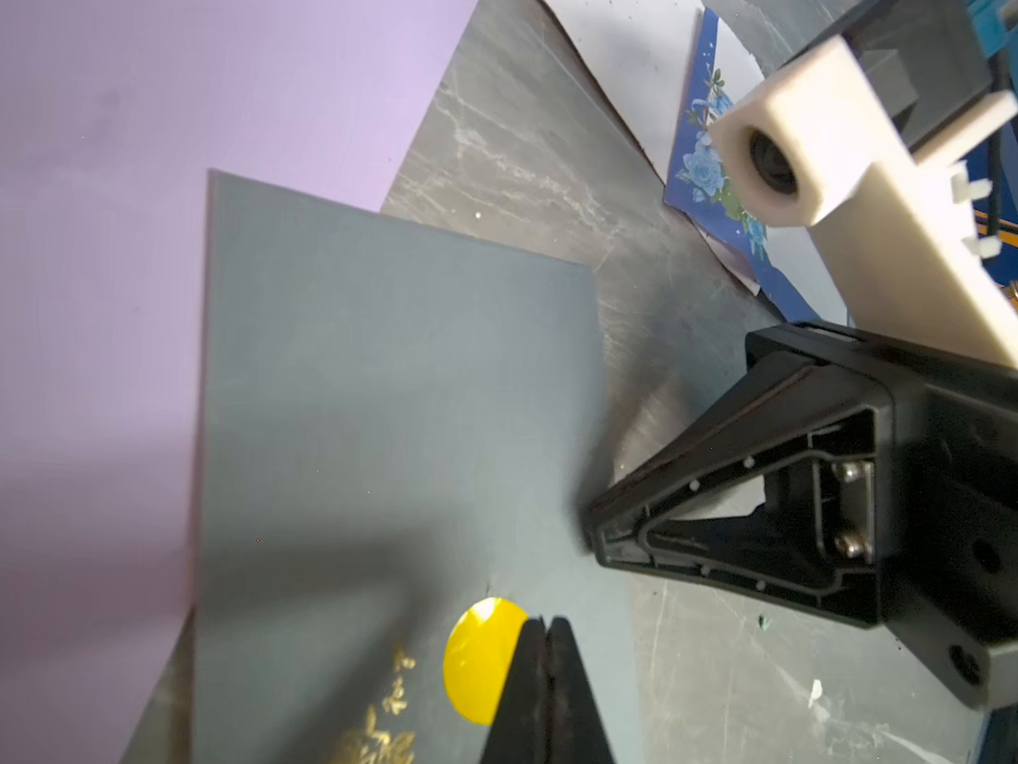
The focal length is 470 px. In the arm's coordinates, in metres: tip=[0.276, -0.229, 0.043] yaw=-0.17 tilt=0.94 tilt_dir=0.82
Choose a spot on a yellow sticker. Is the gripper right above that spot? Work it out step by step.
Yellow sticker: at (477, 659)
Going straight down, the gripper lands at: (482, 620)
Error right in the picture ≈ -0.001 m
Error up in the picture ≈ -0.008 m
Picture right, in the arm's axes = (cos(yaw), sin(yaw)) = (cos(-0.17), sin(-0.17)) = (0.986, -0.169)
Picture up, in the arm's axes = (-sin(yaw), cos(yaw)) = (0.169, 0.986)
Move = error right · picture right + error up · picture up = -0.001 · (0.986, -0.169) + (-0.008) · (0.169, 0.986) = (-0.002, -0.008) m
Goal = tip + move = (0.276, -0.229) + (-0.002, -0.008) = (0.274, -0.237) m
Distance to move = √((-0.002)² + (-0.008)²) = 0.008 m
Lined up (within 0.02 m)? 0.008 < 0.02, so yes
